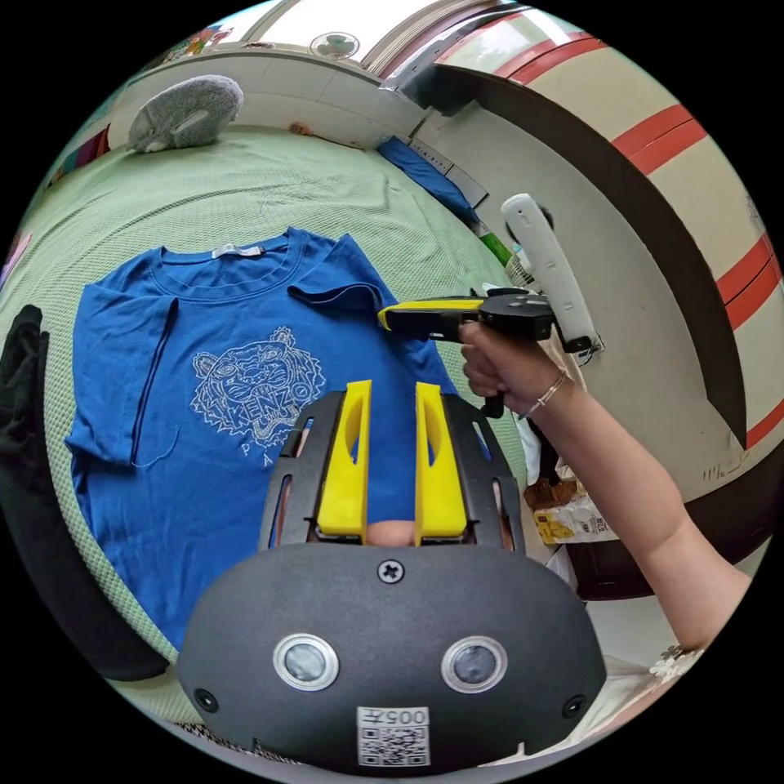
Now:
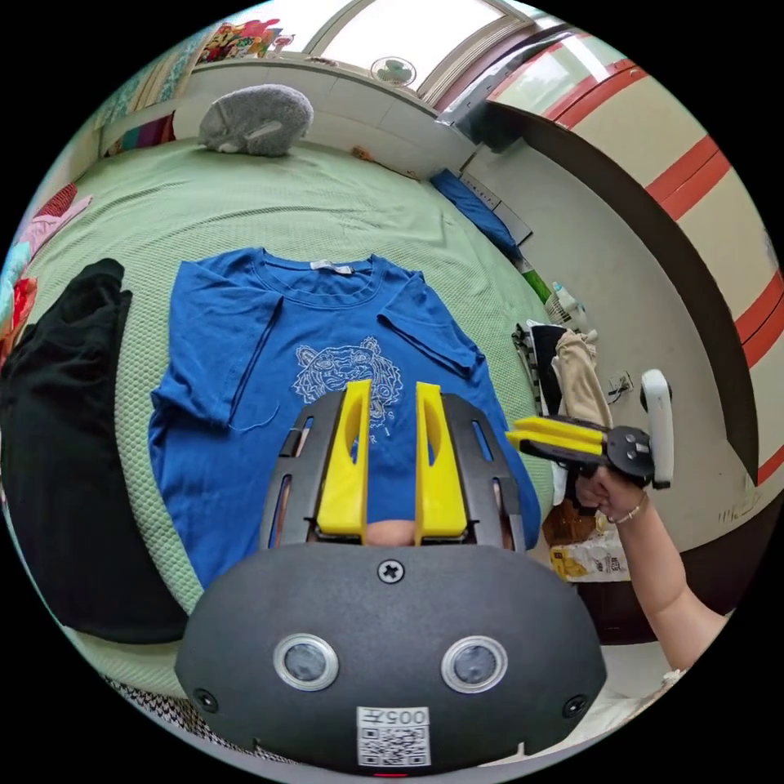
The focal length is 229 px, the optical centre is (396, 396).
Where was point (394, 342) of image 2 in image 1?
[314, 328]
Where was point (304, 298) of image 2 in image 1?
[202, 295]
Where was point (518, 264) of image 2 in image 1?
[475, 227]
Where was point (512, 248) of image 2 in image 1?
[467, 211]
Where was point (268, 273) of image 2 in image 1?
[165, 274]
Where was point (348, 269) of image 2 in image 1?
[257, 250]
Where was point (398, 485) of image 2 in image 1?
hidden
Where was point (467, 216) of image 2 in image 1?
[416, 180]
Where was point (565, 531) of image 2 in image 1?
[546, 495]
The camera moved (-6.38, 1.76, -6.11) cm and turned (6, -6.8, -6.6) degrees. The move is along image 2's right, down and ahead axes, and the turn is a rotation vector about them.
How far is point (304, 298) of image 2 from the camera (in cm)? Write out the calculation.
In image 1: (202, 295)
Lens distortion: too large to triangulate
Estimated depth ~ 31.5 cm
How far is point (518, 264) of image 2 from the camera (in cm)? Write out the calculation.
In image 1: (475, 227)
Lens distortion: too large to triangulate
Estimated depth ~ 116.6 cm
